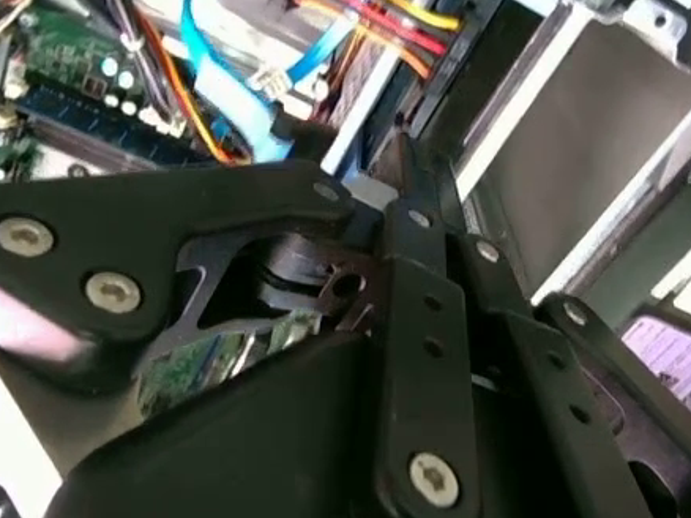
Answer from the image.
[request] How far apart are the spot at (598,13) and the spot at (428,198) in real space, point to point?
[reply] It's about 76 millimeters.
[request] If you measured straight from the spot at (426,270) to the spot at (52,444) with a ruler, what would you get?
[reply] That's roughly 58 millimeters.
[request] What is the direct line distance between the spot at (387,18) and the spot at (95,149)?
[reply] Close to 211 millimeters.
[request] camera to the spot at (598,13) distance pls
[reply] 158 millimeters from the camera.
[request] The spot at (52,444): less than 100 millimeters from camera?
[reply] Yes
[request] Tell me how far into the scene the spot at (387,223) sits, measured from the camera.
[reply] Maybe 115 millimeters.
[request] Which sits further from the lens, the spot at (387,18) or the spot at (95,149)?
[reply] The more distant is the spot at (95,149).
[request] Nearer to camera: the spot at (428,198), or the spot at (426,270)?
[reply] The closer one is the spot at (426,270).
